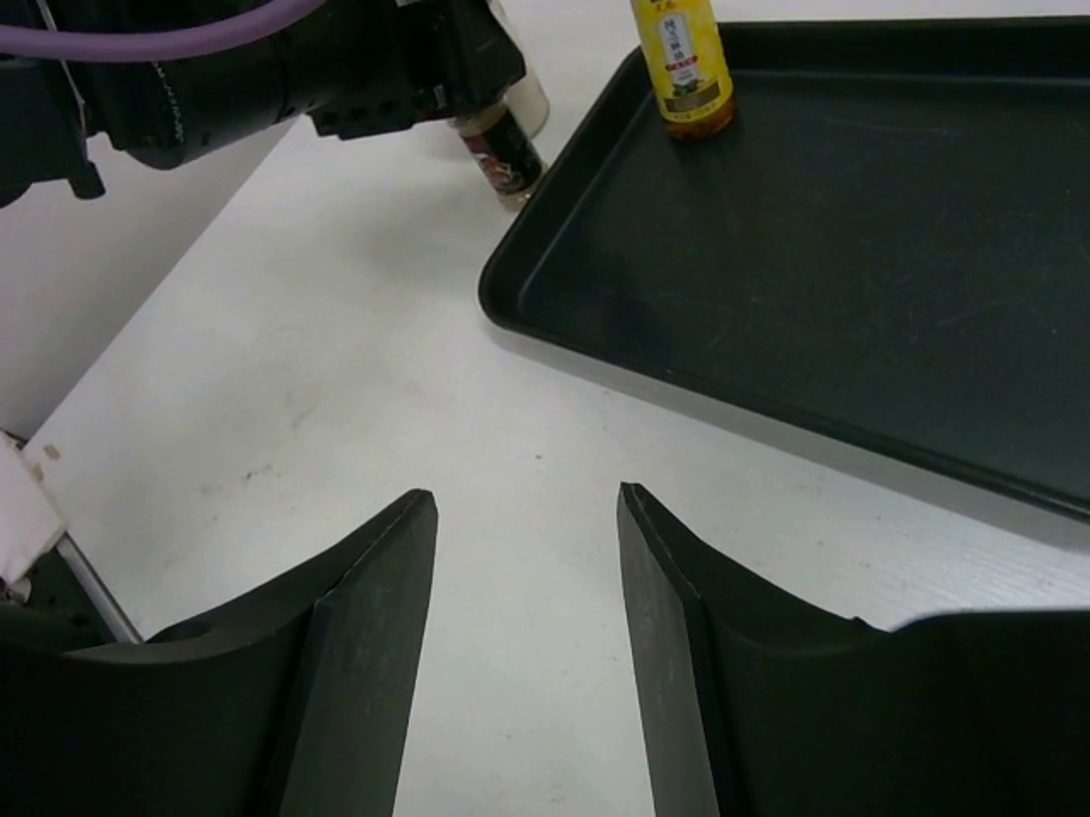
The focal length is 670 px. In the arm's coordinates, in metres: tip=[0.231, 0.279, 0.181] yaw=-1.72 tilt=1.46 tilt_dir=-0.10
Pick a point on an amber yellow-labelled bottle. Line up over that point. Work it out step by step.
Amber yellow-labelled bottle: pixel (678, 33)
Where the gripper would land: (699, 656)
Gap right in the image ~ 0.049 m (measured parallel to the ground, though from here the point appears left of the landing spot)
Gap up in the image ~ 0.293 m
Image right, in the arm's axes = (cos(yaw), sin(yaw)) = (cos(-1.72), sin(-1.72)) = (-0.149, -0.989)
Image up, in the arm's axes = (-sin(yaw), cos(yaw)) = (0.989, -0.149)
Move = gap right * image right + gap up * image up = 0.049 * (-0.149, -0.989) + 0.293 * (0.989, -0.149) = (0.282, -0.092) m
Target = tip + move = (0.231, 0.279) + (0.282, -0.092) = (0.513, 0.187) m
Distance to move = sqrt(0.282**2 + (-0.092)**2) = 0.297 m
Lined up before the move (within 0.02 m)? 0.297 >= 0.02, so no
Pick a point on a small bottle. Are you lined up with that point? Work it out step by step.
Small bottle: pixel (501, 148)
Where the gripper would land: (699, 656)
Gap right in the image ~ -0.068 m
Gap up in the image ~ 0.293 m
Image right, in the arm's axes = (cos(yaw), sin(yaw)) = (cos(-1.72), sin(-1.72)) = (-0.149, -0.989)
Image up, in the arm's axes = (-sin(yaw), cos(yaw)) = (0.989, -0.149)
Move = gap right * image right + gap up * image up = -0.068 * (-0.149, -0.989) + 0.293 * (0.989, -0.149) = (0.300, 0.024) m
Target = tip + move = (0.231, 0.279) + (0.300, 0.024) = (0.531, 0.303) m
Distance to move = sqrt(0.300**2 + 0.024**2) = 0.301 m
Lined up (within 0.02 m)? 0.301 >= 0.02, so no
